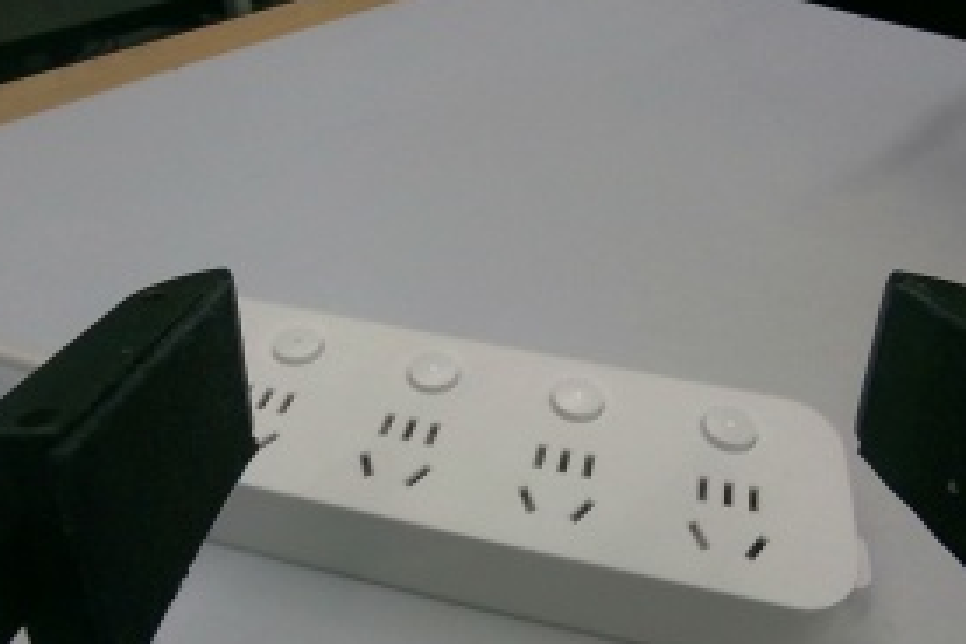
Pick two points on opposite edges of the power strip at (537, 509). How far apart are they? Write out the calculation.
Actual size ≈ 7.2 cm
Edges: (517, 610), (568, 359)
Size in the image = sqrt((568 - 517)^2 + (610 - 359)^2) = 256 px
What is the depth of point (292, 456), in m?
0.197
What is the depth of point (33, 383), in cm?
7.6
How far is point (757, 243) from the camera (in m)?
0.333
